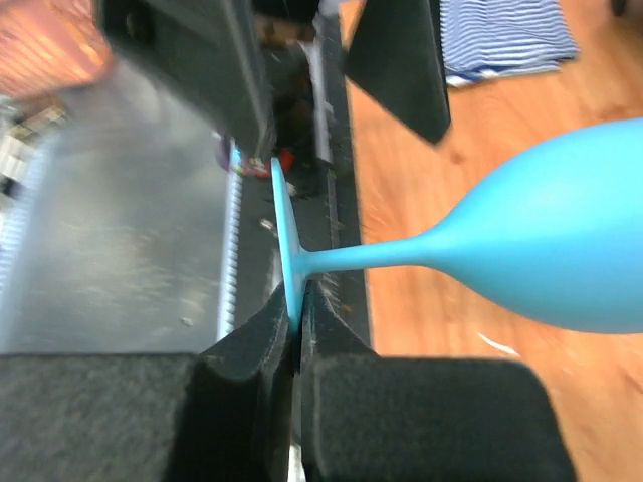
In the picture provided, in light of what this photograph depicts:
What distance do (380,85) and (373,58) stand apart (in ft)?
0.046

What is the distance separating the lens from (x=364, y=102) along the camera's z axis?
51.7cm

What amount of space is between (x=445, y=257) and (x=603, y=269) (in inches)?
1.76

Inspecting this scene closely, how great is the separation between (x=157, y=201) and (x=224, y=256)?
0.478 ft

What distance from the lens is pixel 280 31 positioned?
0.187 meters

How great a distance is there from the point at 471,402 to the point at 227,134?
10.9cm

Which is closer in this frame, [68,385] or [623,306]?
[68,385]

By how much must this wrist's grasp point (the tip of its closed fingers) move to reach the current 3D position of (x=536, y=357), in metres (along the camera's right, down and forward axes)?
(0.194, 0.083, 0.185)

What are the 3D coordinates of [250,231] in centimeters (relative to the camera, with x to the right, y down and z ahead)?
(-8.0, -0.8, 46.3)

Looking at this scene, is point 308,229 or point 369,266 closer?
point 369,266

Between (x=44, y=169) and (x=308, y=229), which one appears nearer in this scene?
(x=308, y=229)

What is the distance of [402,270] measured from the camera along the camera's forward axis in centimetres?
39.9

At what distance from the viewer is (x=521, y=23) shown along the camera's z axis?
0.493 metres

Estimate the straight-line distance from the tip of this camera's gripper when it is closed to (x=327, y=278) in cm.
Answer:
26.9

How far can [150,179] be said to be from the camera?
0.548 meters

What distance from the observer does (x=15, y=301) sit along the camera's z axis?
50.6 cm

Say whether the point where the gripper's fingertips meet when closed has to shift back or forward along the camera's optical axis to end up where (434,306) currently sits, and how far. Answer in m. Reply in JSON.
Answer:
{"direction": "forward", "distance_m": 0.226}

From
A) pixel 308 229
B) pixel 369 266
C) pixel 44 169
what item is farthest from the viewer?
pixel 44 169

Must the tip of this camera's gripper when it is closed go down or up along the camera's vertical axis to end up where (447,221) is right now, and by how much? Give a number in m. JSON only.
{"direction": "up", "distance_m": 0.026}

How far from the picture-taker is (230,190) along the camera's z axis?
50.2cm

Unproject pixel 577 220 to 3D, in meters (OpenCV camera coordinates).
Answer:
(0.075, -0.005, 0.112)

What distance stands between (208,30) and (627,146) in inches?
5.02

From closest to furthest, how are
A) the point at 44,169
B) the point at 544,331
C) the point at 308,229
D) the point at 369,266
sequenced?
the point at 369,266 < the point at 544,331 < the point at 308,229 < the point at 44,169

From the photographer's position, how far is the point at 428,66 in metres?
0.168

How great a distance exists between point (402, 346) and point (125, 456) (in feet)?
1.182

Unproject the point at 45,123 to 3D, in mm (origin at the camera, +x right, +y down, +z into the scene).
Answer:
(-474, -200, 671)

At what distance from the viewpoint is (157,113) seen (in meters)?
0.614
